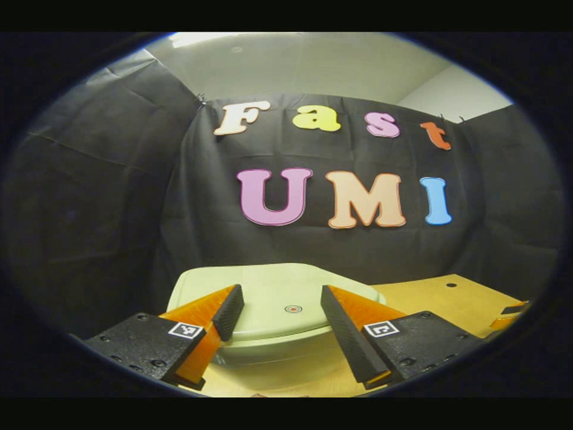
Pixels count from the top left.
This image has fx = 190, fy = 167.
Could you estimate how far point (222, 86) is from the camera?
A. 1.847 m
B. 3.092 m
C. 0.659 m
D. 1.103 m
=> A.
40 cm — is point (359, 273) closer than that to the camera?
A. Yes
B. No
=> B.
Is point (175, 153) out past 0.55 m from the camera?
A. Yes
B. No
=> A.
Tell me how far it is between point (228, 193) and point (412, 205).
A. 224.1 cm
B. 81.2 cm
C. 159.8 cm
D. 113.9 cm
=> B.
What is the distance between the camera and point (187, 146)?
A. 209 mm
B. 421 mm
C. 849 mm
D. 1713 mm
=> C.
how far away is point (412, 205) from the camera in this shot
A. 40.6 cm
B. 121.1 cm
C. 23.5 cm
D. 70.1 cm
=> D.
